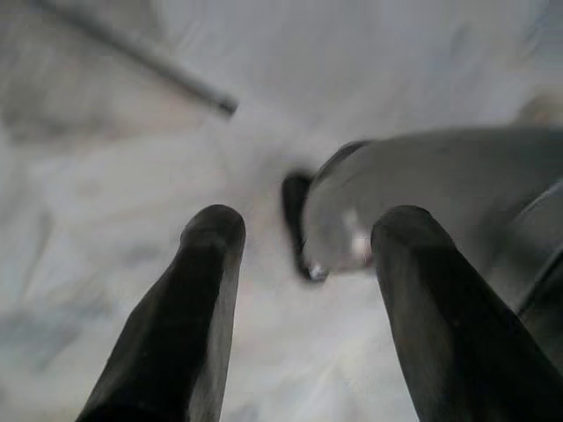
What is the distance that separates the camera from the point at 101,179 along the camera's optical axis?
1.818ft

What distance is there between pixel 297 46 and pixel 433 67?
223mm

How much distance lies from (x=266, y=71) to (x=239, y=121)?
0.088 m

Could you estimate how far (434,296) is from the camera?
0.219 feet

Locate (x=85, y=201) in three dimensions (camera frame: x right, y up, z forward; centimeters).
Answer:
(-31.6, 2.1, 55.6)

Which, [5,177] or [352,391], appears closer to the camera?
[5,177]

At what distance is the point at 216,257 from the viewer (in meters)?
0.073

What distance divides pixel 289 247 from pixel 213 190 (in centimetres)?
15.9

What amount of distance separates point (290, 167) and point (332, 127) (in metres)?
0.094

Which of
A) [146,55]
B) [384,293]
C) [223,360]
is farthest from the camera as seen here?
[146,55]

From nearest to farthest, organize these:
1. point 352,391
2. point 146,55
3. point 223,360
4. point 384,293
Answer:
point 223,360
point 384,293
point 146,55
point 352,391

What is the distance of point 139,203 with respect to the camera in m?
0.564

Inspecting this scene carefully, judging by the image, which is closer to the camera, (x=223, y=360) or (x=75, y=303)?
(x=223, y=360)

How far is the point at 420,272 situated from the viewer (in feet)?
0.237

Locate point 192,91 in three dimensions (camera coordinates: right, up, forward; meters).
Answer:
(-0.141, 0.190, 0.539)

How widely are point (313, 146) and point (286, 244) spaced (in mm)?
169

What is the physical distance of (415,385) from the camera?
0.251 ft

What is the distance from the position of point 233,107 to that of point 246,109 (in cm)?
2.1

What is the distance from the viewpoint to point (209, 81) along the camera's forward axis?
539mm

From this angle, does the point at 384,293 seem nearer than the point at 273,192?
Yes

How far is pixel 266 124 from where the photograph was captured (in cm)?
56.0

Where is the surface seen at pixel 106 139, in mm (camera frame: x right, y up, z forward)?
(-278, 118, 545)

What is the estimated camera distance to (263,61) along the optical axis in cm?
54.2
